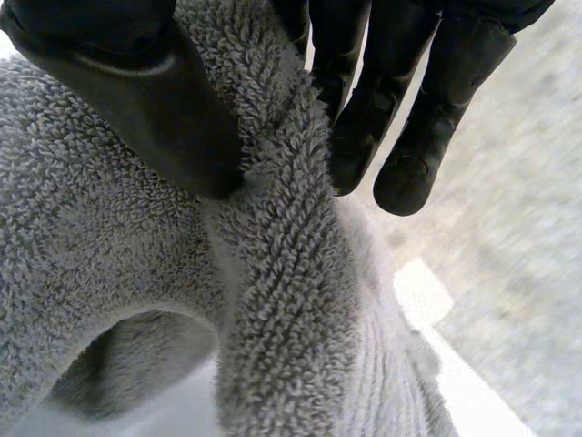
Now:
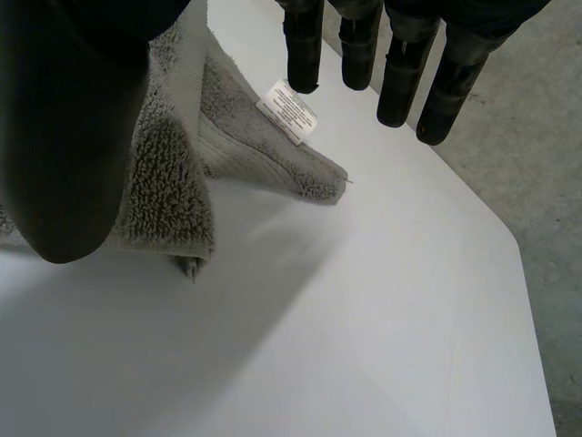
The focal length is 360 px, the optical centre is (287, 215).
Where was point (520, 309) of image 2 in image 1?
out of view
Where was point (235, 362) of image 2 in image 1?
out of view
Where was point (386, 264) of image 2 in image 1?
out of view
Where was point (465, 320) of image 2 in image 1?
out of view
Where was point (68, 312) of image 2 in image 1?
out of view
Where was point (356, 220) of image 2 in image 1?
out of view
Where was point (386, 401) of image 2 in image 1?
out of view
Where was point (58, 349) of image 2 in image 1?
out of view
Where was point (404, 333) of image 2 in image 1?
out of view
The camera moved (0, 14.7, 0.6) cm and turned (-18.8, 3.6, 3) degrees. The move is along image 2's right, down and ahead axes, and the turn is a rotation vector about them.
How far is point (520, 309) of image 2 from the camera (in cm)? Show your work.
Match in image 1: out of view, so can't triangulate
Depth ~ 42.7 cm
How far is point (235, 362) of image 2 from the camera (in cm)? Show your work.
Match in image 1: out of view, so can't triangulate
Depth ~ 15.8 cm
